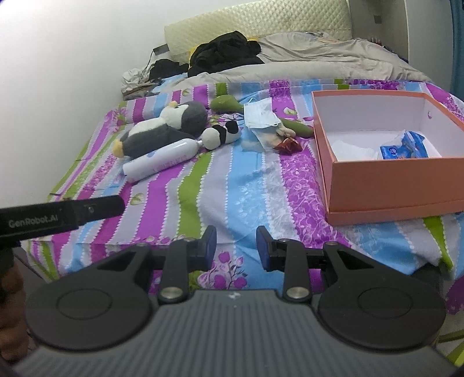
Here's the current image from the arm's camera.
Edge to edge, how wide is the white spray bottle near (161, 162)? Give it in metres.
0.057
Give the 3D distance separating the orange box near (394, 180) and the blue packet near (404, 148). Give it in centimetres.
16.1
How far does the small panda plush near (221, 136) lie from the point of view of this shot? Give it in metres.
0.563
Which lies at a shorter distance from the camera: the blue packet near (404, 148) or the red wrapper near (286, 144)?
blue packet
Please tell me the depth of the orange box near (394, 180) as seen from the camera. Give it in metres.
0.235
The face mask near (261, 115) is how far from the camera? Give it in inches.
24.1
